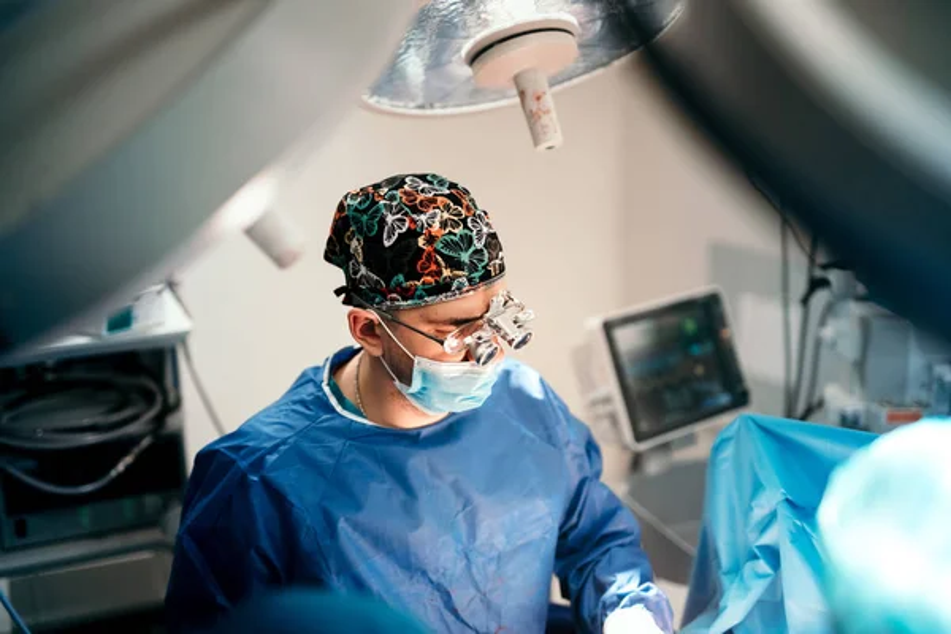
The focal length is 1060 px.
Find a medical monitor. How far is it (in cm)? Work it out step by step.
Position in the image: (666, 368)
Endpoints: (603, 411), (726, 319)
Span in the image = √((726 − 603)² + (411 − 319)²) = 154 px
Actual span ≈ 28.8 cm
Distance = focal length × actual span / span in the image = 1060 × 28.8 / 154 = 198.2 cm
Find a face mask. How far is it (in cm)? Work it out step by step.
Position in the image: (446, 382)
Endpoints: (387, 371), (490, 390)
Span in the image = √((490 − 387)² + (390 − 371)²) = 105 px
Actual span ≈ 13.9 cm
Distance = focal length × actual span / span in the image = 1060 × 13.9 / 105 = 140.3 cm
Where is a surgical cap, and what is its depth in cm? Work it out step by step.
Position in the image: (412, 243)
Endpoints: (327, 241), (500, 243)
Span in the image = √((500 − 327)² + (243 − 241)²) = 173 px
Actual span ≈ 22.0 cm
Distance = focal length × actual span / span in the image = 1060 × 22.0 / 173 = 134.8 cm
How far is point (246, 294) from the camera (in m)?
2.013
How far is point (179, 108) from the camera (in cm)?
78.1
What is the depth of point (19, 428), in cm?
165.9
